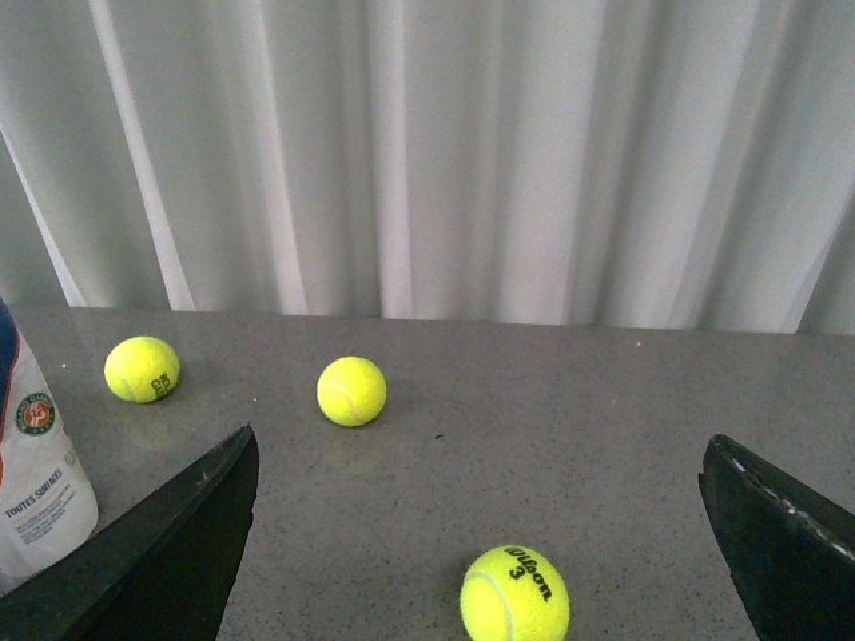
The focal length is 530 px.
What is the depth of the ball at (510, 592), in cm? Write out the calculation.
Physical size: about 6.4 cm
Edges: (461, 592), (567, 592)
Size in pixels = 567 - 461 = 106 px
Distance = focal length * physical size / size in pixels = 530 * 6.4 / 106 = 32.0 cm
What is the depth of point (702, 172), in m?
0.593
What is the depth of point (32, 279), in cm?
73.5
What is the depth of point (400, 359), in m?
0.625
